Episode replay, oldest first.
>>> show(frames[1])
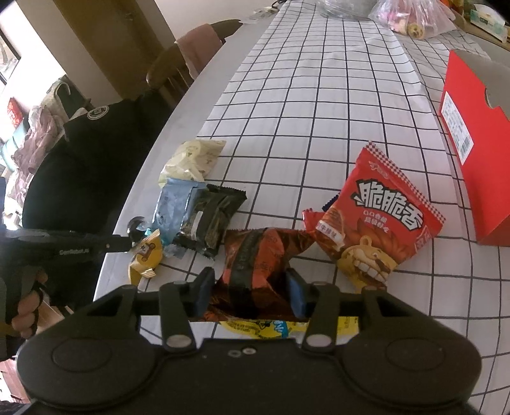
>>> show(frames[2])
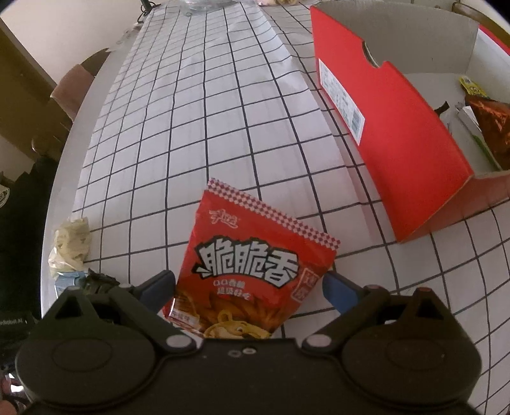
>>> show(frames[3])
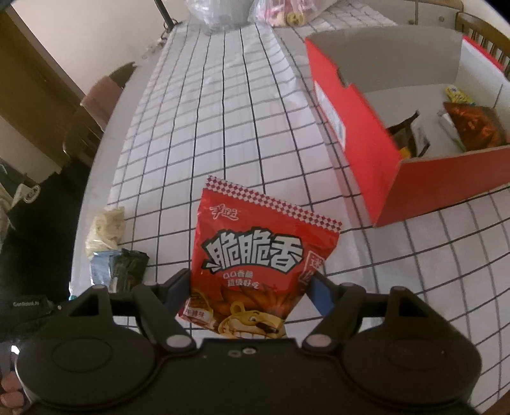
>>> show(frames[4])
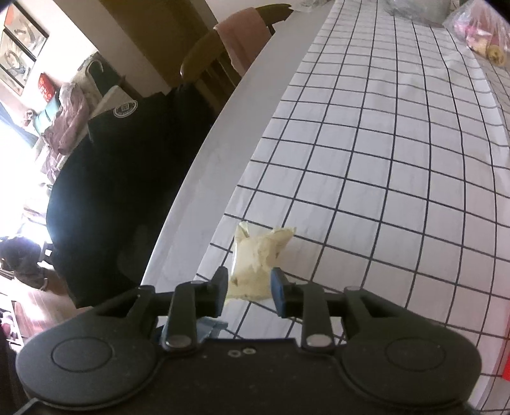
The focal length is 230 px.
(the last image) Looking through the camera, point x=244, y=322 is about 217 mm away.
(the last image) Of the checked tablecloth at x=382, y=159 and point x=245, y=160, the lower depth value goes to the checked tablecloth at x=382, y=159.
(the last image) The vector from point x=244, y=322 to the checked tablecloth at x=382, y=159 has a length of 225 mm.
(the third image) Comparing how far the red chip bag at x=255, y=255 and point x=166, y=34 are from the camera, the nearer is the red chip bag at x=255, y=255.
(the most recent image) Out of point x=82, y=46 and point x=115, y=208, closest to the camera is point x=115, y=208.
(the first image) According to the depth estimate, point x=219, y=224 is 223 mm from the camera.
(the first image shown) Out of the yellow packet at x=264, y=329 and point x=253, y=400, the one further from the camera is the yellow packet at x=264, y=329.
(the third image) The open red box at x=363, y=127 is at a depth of 161 mm.
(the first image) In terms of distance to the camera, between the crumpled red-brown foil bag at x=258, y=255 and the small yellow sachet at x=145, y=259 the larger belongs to the small yellow sachet.
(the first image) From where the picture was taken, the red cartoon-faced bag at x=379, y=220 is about 159 mm away.
